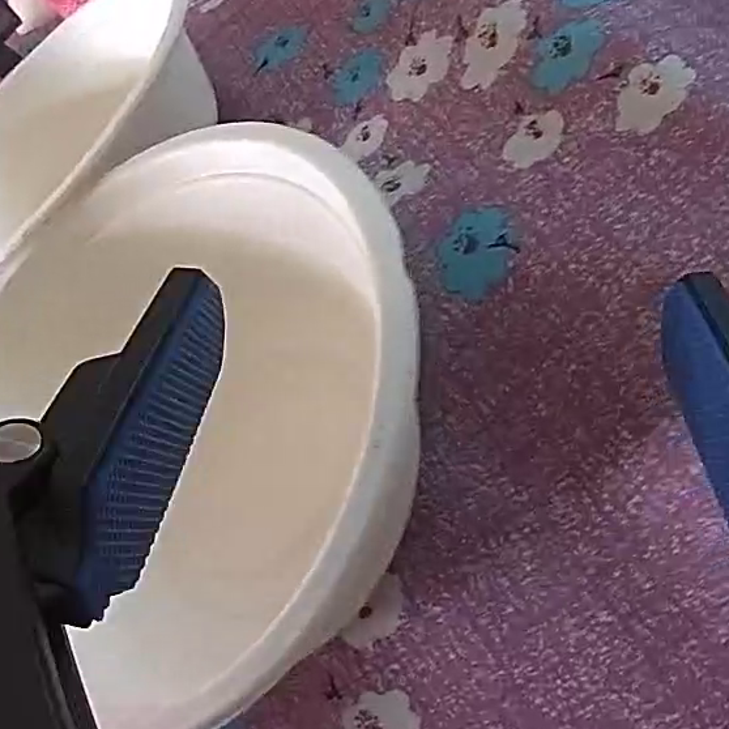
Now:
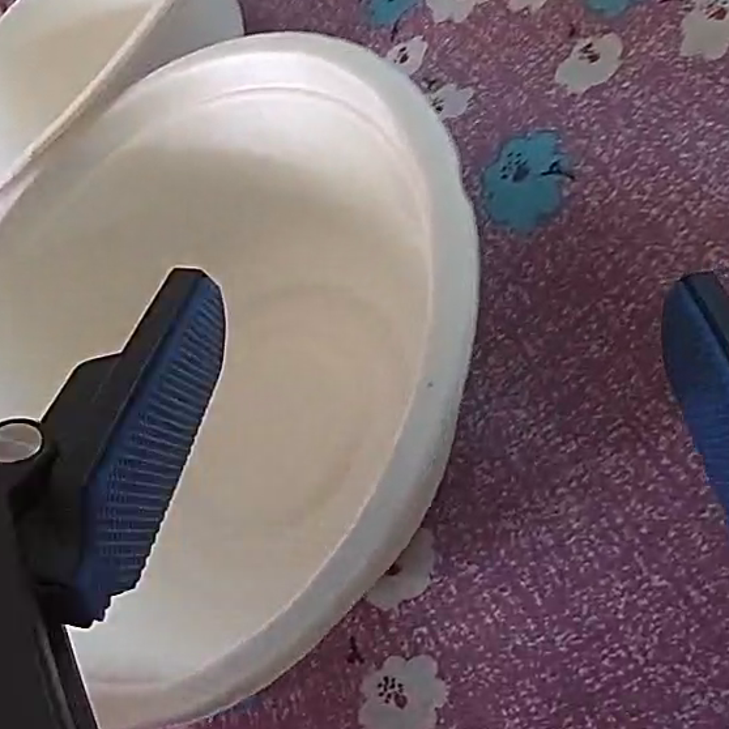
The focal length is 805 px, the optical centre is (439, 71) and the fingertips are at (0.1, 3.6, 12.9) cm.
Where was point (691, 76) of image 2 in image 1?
[626, 150]
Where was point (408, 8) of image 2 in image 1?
[369, 87]
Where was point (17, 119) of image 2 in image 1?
[7, 199]
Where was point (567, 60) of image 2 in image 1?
[514, 137]
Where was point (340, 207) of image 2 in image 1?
[306, 280]
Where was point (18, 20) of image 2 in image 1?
[4, 102]
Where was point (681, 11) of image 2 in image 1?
[617, 87]
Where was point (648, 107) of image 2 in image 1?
[586, 181]
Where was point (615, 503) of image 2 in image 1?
[565, 547]
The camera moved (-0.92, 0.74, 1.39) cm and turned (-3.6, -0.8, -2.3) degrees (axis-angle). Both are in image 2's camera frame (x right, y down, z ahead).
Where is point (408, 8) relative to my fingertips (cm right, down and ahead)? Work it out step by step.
Match in image 1: (369, 87)
Lens distortion: small
With the camera's turn undone = (369, 87) rotated by (3.6, 0.8, 2.3) degrees = (381, 34)
Parallax in x = 381 - 408 = -27 px
Pixels from centre = 381 - 439 = -58 px
Depth = (focal length * move right - pixels from centre * move ahead) / parallax = (805 * (-0.92) - (-58) * 1.39) / (-27) = (-740.6 - (-80.62)) / (-27) = -659.98 / (-27) = 24.4 cm
Right of the camera = (x - centre x) * depth / focal length = (408 - 439) * 24.4 / 805 = -0.9 cm
Down from the camera = (y - centre y) * depth / focal length = (8 - 71) * 24.4 / 805 = -1.9 cm
From the fingertips = (right, down, depth) - fingertips = (-0.9, -1.9, 24.4) - (0.1, 3.6, 12.9) = (-1.0, -5.5, 11.5) cm
Would closing now pinch that exact spot? no
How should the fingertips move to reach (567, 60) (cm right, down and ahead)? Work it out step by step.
Match in image 1: (514, 137)
Lens distortion: small
With the camera's turn undone = (514, 137) rotated by (3.6, 0.8, 2.3) degrees = (523, 90)
Parallax in x = 523 - 567 = -44 px
Pixels from centre = 523 - 439 = 84 px
Depth = (focal length * move right - pixels from centre * move ahead) / parallax = (805 * (-0.92) - 84 * 1.39) / (-44) = (-740.6 - 116.76) / (-44) = -857.36 / (-44) = 19.5 cm
Right of the camera = (x - centre x) * depth / focal length = (567 - 439) * 19.5 / 805 = 3.1 cm
Down from the camera = (y - centre y) * depth / focal length = (60 - 71) * 19.5 / 805 = -0.3 cm
From the fingertips = (right, down, depth) - fingertips = (3.1, -0.3, 19.5) - (0.1, 3.6, 12.9) = (3.0, -3.9, 6.6) cm
Would closing now pinch that exact spot? no
